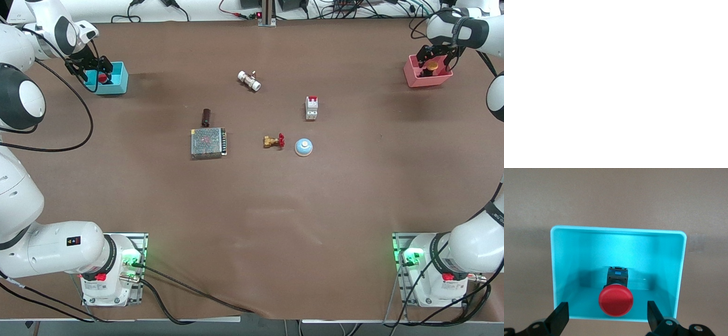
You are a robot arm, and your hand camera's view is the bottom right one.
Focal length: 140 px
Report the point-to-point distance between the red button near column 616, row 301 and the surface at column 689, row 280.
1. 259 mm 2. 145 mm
2. 145 mm

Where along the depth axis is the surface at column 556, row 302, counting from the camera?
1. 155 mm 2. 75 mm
1. 155 mm

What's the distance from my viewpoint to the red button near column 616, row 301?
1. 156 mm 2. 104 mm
1. 156 mm

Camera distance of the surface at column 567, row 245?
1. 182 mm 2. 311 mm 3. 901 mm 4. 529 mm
1. 182 mm

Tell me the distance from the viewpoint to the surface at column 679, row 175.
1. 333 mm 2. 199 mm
2. 199 mm

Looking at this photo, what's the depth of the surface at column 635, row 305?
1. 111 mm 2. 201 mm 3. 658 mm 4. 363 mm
2. 201 mm

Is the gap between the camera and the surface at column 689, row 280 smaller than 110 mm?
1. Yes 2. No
2. No

